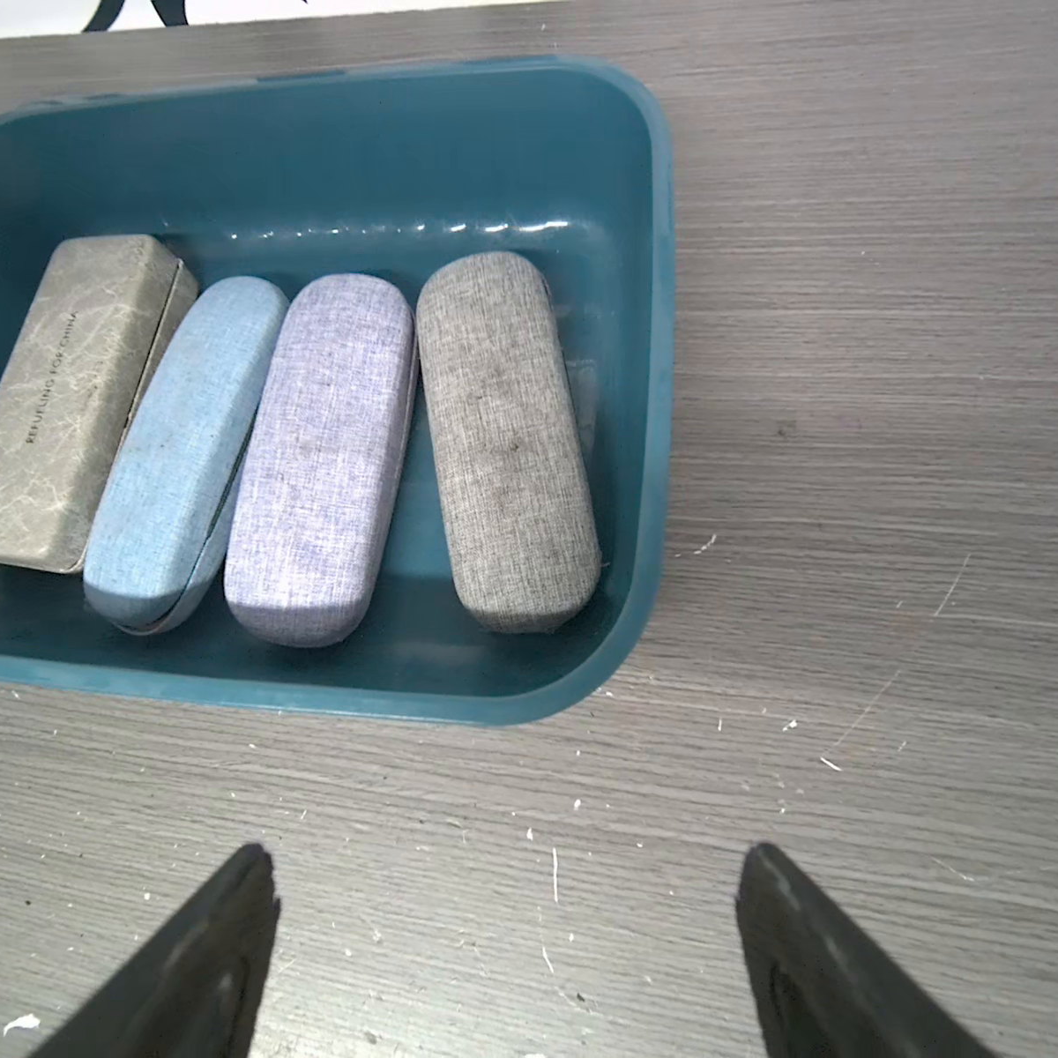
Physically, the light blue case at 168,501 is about 6 inches in length.
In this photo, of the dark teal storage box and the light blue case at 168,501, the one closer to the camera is the light blue case.
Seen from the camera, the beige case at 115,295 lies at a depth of 11 inches.
